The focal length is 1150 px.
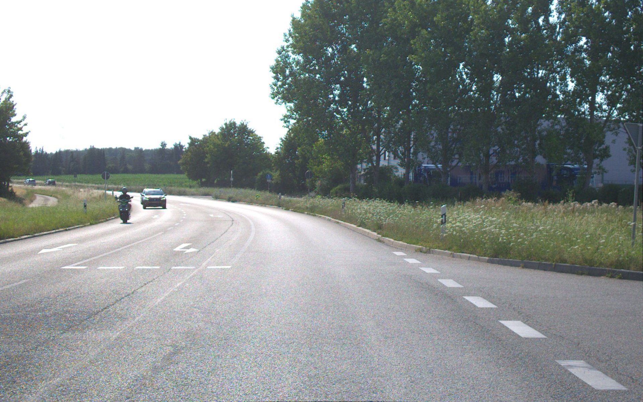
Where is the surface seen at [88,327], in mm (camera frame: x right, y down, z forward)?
(-2586, 1450, 12876)

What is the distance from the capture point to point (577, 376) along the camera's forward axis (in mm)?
9468

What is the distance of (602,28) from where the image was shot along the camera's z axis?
68192mm

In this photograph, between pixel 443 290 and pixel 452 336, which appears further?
pixel 443 290

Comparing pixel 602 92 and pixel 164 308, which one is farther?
pixel 602 92

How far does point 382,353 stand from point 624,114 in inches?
2534

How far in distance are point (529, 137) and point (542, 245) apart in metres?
57.5

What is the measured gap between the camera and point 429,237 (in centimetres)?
3004

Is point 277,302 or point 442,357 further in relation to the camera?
point 277,302

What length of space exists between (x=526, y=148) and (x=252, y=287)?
63.3 metres

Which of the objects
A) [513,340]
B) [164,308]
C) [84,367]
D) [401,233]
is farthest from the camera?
[401,233]

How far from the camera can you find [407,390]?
8837mm

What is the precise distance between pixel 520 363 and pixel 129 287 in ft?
30.1

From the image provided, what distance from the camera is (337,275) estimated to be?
20511 mm

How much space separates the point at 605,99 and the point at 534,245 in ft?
181

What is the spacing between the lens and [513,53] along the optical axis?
244 ft

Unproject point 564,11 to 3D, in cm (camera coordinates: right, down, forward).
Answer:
(1642, -1230, 7682)

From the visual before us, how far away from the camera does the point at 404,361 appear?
10.4m

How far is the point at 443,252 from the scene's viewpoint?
2710 centimetres

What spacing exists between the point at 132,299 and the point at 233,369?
649cm

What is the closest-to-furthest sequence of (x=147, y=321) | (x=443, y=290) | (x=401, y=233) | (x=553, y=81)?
(x=147, y=321)
(x=443, y=290)
(x=401, y=233)
(x=553, y=81)

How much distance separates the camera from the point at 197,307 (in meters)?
14.9

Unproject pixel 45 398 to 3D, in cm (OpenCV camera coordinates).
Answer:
(-202, 147, 843)
